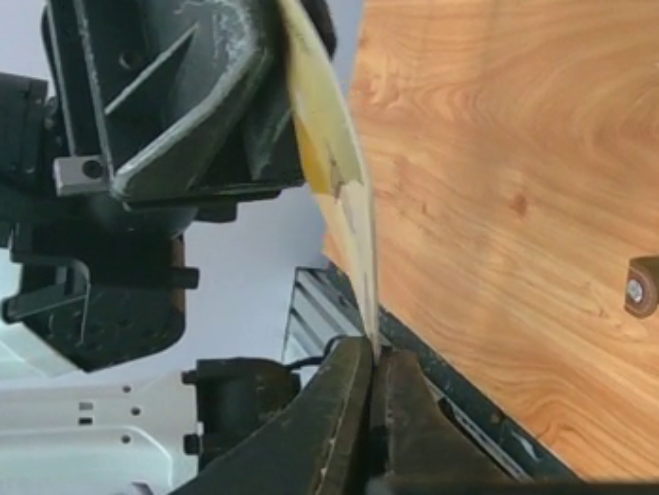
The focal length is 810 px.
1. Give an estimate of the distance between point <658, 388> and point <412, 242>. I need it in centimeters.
Approximately 28.0 centimeters.
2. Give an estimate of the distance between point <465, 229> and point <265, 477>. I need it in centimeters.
Approximately 45.0 centimeters.
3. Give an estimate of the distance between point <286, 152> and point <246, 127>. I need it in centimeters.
Approximately 1.2 centimeters.
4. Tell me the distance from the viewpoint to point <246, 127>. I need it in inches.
8.8 inches.
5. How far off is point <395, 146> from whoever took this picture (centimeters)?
64.9 centimeters, roughly.
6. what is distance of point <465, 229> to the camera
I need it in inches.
I'd say 20.6 inches.
